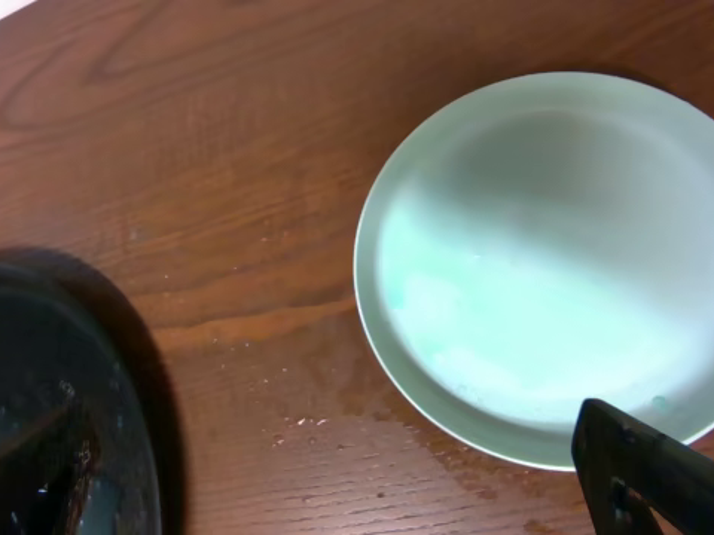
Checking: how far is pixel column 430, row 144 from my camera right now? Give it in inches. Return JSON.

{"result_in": 10.3}

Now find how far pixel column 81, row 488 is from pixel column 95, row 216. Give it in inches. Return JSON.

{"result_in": 12.2}

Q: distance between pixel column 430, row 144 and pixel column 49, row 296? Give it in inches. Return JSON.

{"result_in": 11.0}

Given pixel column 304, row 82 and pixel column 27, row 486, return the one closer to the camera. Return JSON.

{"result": "pixel column 27, row 486"}

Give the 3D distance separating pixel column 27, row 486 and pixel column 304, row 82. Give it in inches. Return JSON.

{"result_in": 11.6}

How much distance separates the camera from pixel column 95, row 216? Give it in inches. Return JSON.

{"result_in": 13.8}

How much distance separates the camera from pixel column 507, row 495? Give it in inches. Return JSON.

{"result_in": 9.7}

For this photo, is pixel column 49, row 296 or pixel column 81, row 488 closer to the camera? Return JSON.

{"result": "pixel column 81, row 488"}

